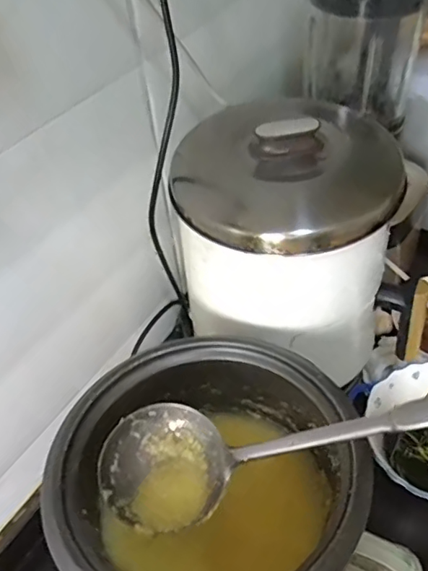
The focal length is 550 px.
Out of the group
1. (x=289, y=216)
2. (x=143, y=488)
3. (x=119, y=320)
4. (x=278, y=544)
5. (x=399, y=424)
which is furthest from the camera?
(x=119, y=320)

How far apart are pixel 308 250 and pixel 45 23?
284 mm

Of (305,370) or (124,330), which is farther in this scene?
(124,330)

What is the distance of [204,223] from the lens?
0.520 metres

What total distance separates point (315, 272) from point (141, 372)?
223 millimetres

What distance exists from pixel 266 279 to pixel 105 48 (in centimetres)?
27.8

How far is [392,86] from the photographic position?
75.8cm

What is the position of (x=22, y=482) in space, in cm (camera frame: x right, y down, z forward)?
(-22.0, 22.9, 63.7)

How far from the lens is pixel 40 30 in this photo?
1.558 feet

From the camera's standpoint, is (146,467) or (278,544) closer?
(146,467)

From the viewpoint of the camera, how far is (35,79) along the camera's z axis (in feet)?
1.566

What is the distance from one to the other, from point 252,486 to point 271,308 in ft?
0.712

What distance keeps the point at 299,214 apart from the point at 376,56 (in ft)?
0.866

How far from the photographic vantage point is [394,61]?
72.6 centimetres

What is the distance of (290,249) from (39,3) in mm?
280

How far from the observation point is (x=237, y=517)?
626 millimetres

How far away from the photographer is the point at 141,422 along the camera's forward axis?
501 mm

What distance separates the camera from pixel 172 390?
0.605 meters

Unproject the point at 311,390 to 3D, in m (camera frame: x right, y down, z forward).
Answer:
(0.095, 0.103, 0.521)

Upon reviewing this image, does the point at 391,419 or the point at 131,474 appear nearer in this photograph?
the point at 391,419

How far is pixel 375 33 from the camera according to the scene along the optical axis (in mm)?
651

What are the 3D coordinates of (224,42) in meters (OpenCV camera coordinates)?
(0.016, -0.303, 0.718)

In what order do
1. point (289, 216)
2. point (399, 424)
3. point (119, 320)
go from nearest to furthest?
point (399, 424) → point (289, 216) → point (119, 320)
